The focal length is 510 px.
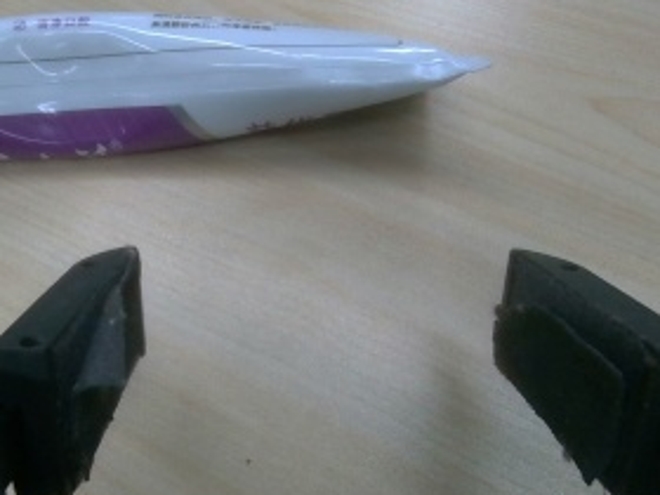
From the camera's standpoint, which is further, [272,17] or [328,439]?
[272,17]

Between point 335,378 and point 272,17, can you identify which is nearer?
point 335,378

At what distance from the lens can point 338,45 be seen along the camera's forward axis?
0.412ft

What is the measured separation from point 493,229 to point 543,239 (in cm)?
1.3

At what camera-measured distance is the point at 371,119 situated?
0.154 meters

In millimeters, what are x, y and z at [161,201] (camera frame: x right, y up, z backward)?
(-47, 13, -139)

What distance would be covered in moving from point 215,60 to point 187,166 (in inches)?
1.29

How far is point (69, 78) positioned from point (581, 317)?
12.5 cm

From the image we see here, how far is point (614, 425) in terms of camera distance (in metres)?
0.072

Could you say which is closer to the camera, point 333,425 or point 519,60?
point 333,425

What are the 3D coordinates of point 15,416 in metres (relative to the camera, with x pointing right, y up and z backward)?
(-0.040, -0.022, -0.061)

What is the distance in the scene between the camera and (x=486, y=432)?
11.9cm

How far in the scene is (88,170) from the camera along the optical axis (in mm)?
141

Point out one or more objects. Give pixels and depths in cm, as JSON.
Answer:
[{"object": "tube", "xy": [93, 86], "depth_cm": 12.6}]

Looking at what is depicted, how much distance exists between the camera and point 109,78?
0.126 metres

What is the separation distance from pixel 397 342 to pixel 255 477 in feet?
0.147

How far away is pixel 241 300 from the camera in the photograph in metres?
0.128

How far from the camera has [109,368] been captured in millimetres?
79
